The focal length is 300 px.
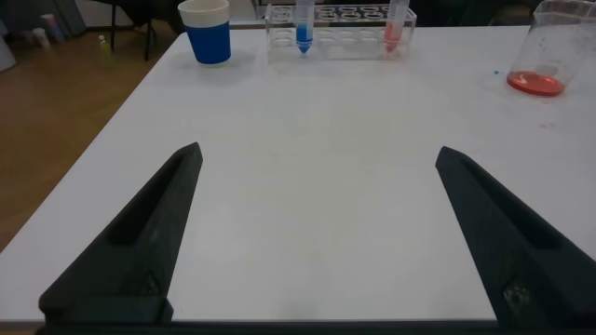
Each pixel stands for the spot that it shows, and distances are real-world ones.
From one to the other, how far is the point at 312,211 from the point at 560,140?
0.311m

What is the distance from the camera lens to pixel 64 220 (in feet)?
0.908

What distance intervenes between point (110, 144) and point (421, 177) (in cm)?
35.6

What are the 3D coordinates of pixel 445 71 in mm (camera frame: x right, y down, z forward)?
(245, -153, 479)

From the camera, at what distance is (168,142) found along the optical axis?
0.357 metres

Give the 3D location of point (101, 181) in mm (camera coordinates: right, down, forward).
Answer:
(-200, 16, 312)

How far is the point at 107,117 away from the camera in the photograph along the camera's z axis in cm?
168.8

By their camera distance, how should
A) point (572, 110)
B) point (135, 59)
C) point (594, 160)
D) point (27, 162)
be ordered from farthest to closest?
1. point (135, 59)
2. point (27, 162)
3. point (572, 110)
4. point (594, 160)

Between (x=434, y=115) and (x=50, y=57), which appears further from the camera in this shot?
(x=50, y=57)

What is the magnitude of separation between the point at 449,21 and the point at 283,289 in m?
1.135

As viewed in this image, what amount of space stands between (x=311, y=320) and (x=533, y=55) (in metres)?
0.440

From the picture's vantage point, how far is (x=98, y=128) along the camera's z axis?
161.1 cm

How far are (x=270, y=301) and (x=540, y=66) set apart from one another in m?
0.449

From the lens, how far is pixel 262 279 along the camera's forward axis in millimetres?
232

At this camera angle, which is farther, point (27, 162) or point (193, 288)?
point (27, 162)

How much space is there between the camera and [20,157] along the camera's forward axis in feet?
4.773

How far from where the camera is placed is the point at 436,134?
36.1cm

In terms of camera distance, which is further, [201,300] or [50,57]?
[50,57]

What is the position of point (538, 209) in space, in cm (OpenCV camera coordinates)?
(22.8, 4.0, 27.6)

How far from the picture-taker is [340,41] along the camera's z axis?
1.662 ft

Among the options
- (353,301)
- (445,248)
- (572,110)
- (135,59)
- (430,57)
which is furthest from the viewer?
(135,59)

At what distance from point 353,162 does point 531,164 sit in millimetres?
190

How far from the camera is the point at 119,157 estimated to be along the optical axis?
1.111 feet
